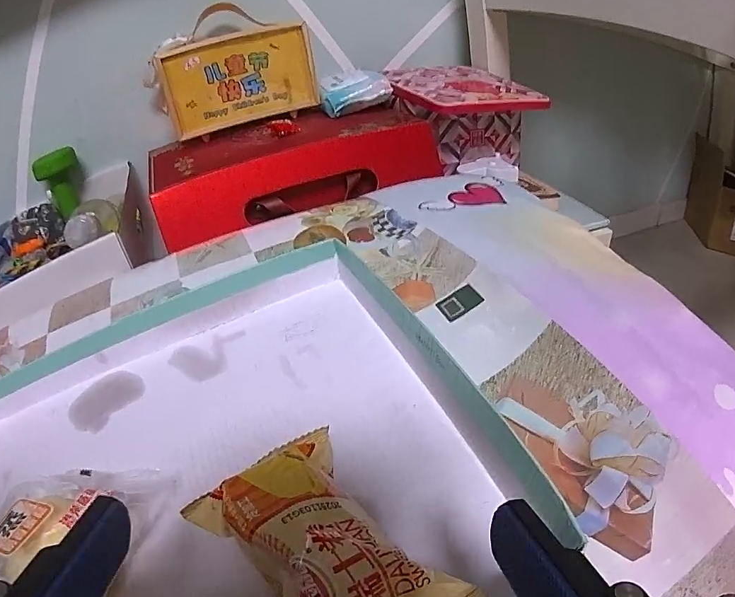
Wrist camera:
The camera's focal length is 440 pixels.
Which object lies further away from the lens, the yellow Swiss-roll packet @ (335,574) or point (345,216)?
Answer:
Seen from the camera, of the yellow Swiss-roll packet @ (335,574) and point (345,216) the further one is point (345,216).
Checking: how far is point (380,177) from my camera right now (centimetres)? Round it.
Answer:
In this image, the depth of point (380,177) is roughly 49 centimetres.
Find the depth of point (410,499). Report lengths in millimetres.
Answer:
Point (410,499) sits 165 millimetres from the camera.
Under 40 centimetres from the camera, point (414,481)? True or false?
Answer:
True.
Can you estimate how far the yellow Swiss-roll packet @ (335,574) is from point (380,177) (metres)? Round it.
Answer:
Measured in 3D, the distance from point (380,177) to the yellow Swiss-roll packet @ (335,574) is 0.45 metres.
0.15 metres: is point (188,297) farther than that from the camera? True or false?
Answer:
True.
